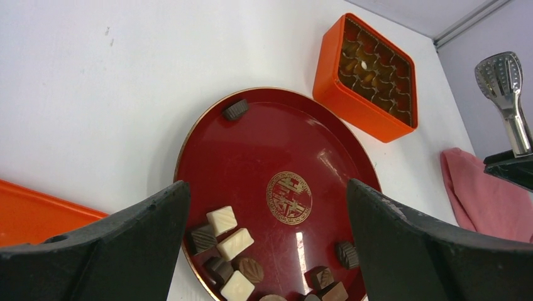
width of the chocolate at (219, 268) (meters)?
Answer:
Around 0.026 meters, I'd say.
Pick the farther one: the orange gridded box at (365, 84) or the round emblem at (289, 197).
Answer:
It would be the orange gridded box.
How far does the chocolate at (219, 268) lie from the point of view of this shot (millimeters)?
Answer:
Roughly 263 millimeters.
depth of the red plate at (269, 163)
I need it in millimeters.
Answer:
Depth: 357 millimeters.
